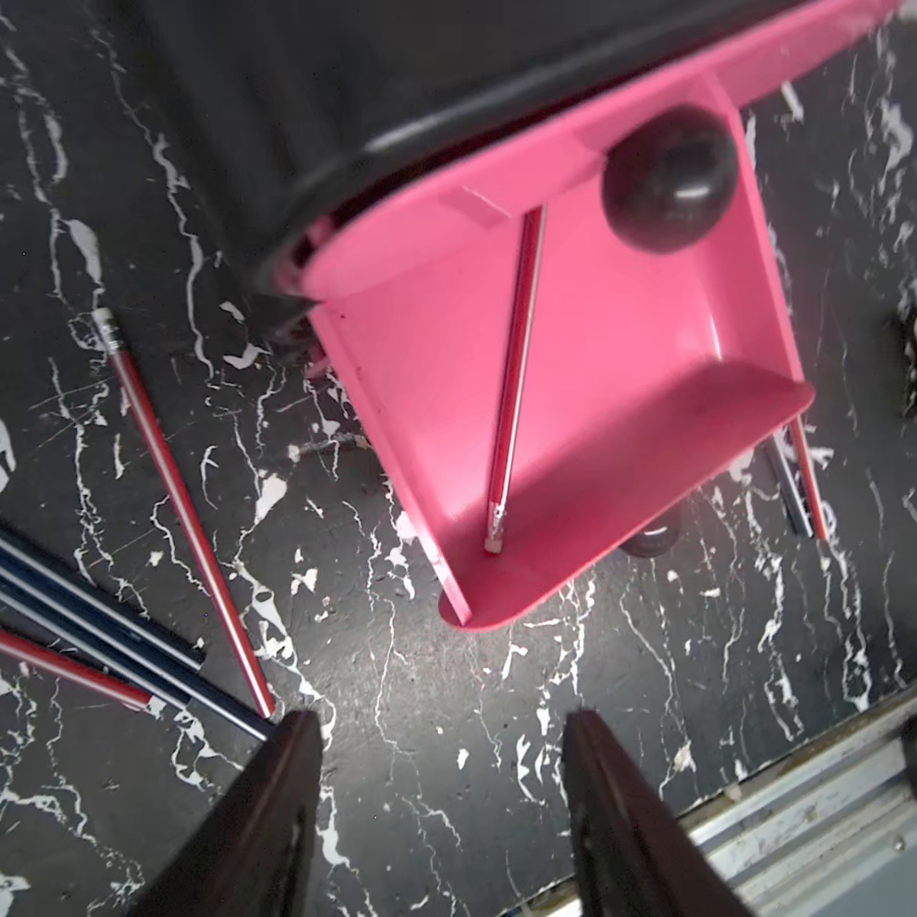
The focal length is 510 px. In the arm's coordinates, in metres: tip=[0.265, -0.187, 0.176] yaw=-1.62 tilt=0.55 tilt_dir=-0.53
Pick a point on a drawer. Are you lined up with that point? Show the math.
Drawer: at (626, 381)
Spot straight below the gripper: (358, 562)
Offset right in the image ~ 0.109 m
Offset up in the image ~ 0.078 m
Image right, in the arm's axes = (cos(yaw), sin(yaw)) = (cos(-1.62), sin(-1.62)) = (-0.049, -0.999)
Image up, in the arm's axes = (-sin(yaw), cos(yaw)) = (0.999, -0.049)
Move = offset right * image right + offset up * image up = 0.109 * (-0.049, -0.999) + 0.078 * (0.999, -0.049) = (0.073, -0.113) m
New position = tip + move = (0.265, -0.187) + (0.073, -0.113) = (0.338, -0.300) m
Length of the move = sqrt(0.073**2 + (-0.113)**2) = 0.135 m
Lined up (within 0.02 m)? 0.135 >= 0.02, so no
